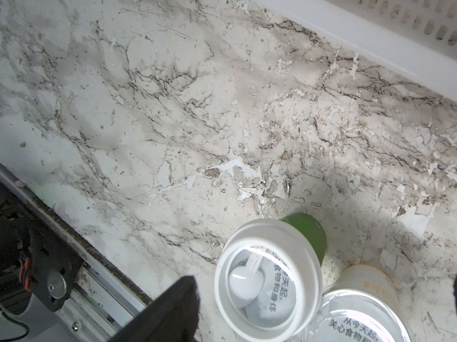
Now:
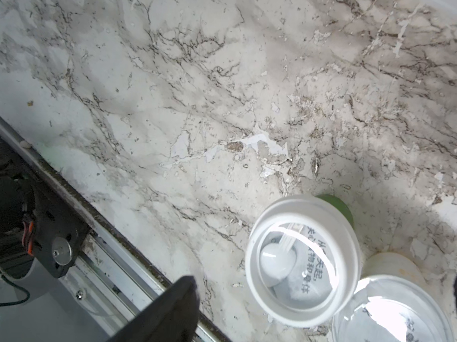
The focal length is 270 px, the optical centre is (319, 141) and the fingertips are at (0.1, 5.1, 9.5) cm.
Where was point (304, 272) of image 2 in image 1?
[270, 292]
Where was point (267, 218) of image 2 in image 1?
[232, 243]
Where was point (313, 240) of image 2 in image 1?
[278, 260]
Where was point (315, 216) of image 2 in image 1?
[274, 238]
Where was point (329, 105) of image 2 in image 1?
[296, 128]
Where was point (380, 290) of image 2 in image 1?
[343, 304]
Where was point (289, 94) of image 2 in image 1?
[259, 120]
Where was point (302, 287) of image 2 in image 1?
[269, 306]
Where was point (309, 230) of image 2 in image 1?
[272, 252]
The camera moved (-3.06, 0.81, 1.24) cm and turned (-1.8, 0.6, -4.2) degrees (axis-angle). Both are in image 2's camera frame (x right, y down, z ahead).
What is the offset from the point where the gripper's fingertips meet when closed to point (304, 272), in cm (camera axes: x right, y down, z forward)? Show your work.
Match in image 1: (270, 292)
Lens distortion: small
Corrected for the turn = (270, 292) rotated by (1.8, -0.6, 4.2) degrees = (257, 277)
Shift in x = 257 - 304 = -47 px
Pixels from centre = 257 - 319 = -62 px
Depth = (focal length * move right - pixels from centre * move ahead) / shift = (270 * (-3.06) - (-62) * 1.24) / (-47) = (-826.2 - (-76.88)) / (-47) = -749.32 / (-47) = 15.9 cm
Right of the camera: about -0.9 cm
Down from the camera: about 7.2 cm
From the fingertips = (right, down, depth) - fingertips = (-0.9, 7.2, 15.9) - (0.1, 5.1, 9.5) = (-1.0, 2.1, 6.4) cm
Between the fingers? no
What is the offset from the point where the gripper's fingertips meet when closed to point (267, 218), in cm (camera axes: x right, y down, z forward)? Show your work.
Match in image 1: (232, 243)
Lens distortion: small
Corrected for the turn = (232, 243) rotated by (1.8, -0.6, 4.2) degrees = (223, 227)
Shift in x = 223 - 267 = -44 px
Pixels from centre = 223 - 319 = -96 px
Depth = (focal length * move right - pixels from centre * move ahead) / shift = (270 * (-3.06) - (-96) * 1.24) / (-44) = (-826.2 - (-119.04)) / (-44) = -707.16 / (-44) = 16.1 cm
Right of the camera: about -3.1 cm
Down from the camera: about 4.3 cm
From the fingertips = (right, down, depth) - fingertips = (-3.1, 4.3, 16.1) - (0.1, 5.1, 9.5) = (-3.2, -0.8, 6.6) cm
Between the fingers? no
